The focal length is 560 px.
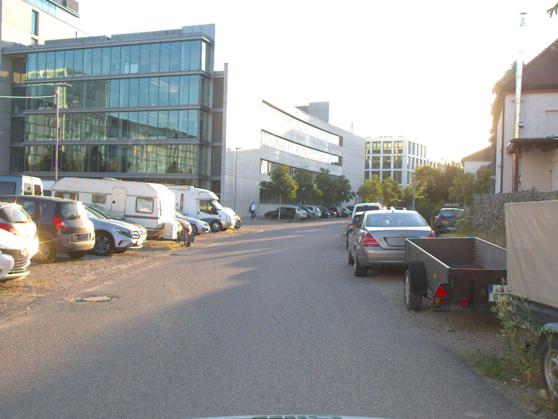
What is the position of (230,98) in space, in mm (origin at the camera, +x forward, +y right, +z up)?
(57877, -5062, 10898)

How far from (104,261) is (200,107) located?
44699 mm

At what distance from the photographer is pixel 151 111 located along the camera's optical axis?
60.5 m

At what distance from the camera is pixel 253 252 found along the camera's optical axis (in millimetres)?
20146

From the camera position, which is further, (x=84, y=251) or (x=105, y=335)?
(x=84, y=251)

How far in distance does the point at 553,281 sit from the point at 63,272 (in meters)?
10.7

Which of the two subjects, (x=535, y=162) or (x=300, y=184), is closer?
(x=535, y=162)

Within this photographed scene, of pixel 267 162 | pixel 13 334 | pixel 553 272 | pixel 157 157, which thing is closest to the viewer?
pixel 553 272

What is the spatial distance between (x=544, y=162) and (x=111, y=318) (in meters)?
18.6

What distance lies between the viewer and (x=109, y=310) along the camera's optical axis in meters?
8.54

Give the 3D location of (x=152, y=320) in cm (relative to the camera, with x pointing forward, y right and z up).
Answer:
(776, -175, -146)

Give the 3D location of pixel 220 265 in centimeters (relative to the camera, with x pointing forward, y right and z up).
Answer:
(1546, -162, -146)

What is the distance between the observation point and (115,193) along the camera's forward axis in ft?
72.2

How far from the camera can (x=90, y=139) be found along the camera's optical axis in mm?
63138

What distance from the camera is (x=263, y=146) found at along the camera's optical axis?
69.7 m

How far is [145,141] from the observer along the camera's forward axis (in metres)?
60.6

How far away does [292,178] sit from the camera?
68214 mm

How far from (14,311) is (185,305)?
2514 mm

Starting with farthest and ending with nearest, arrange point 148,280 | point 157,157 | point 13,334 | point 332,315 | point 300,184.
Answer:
point 300,184 → point 157,157 → point 148,280 → point 332,315 → point 13,334

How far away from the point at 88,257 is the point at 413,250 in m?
9.88

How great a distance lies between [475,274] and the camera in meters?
7.06

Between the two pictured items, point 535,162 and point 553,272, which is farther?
point 535,162

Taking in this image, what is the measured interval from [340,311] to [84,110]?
199ft
